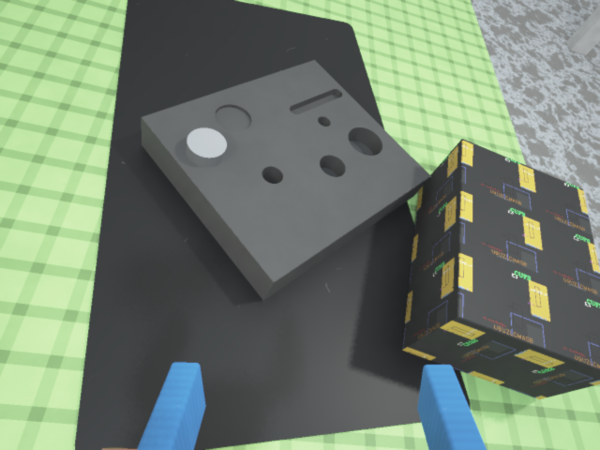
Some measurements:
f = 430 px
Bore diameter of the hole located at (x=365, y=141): 3.9 centimetres
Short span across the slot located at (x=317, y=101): 1.3 centimetres
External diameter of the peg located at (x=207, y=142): 3.4 centimetres
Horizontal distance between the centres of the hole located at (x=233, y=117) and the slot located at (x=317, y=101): 10.0 centimetres
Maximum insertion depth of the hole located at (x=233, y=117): 0.4 centimetres
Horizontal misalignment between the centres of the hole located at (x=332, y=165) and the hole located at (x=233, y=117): 10.6 centimetres
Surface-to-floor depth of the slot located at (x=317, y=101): 0.9 centimetres
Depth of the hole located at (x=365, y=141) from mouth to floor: 2.1 centimetres
